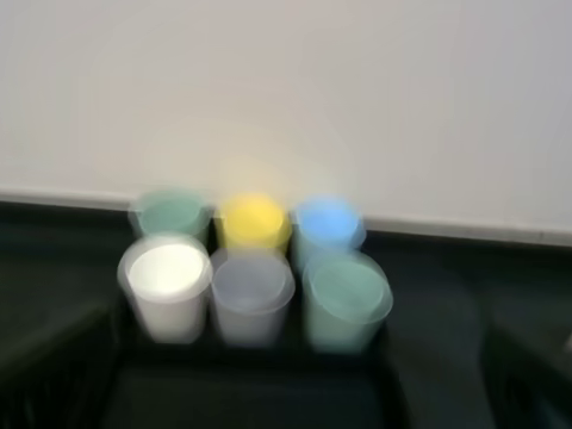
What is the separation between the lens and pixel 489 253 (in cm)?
51.6

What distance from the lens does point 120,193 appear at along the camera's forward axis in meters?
0.464

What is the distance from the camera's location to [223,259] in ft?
1.214

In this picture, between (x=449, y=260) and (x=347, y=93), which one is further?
(x=449, y=260)

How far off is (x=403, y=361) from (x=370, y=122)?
0.251m

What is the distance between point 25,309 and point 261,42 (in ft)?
1.207

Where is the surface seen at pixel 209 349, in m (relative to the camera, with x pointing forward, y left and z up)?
(0.360, 0.072, -0.127)

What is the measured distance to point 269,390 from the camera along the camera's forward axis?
1.187ft

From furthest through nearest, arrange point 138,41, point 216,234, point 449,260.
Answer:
1. point 449,260
2. point 216,234
3. point 138,41

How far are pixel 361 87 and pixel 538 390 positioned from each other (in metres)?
0.350

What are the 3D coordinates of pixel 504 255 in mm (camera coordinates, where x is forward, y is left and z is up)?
(520, -292, -55)

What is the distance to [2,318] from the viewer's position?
0.390 meters

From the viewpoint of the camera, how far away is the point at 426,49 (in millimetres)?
362

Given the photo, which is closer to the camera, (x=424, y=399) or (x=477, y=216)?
(x=424, y=399)

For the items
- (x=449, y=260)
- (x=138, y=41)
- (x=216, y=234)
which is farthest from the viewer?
(x=449, y=260)

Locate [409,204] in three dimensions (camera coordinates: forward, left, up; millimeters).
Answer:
(473, -150, 12)

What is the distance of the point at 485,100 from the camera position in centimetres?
39.5

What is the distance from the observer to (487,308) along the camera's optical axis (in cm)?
47.3

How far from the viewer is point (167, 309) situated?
337 mm

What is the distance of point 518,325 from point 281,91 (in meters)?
0.383

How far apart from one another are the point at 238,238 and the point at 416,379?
228 mm

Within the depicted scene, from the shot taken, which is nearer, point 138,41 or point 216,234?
point 138,41

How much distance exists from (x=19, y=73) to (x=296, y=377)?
1.339 feet
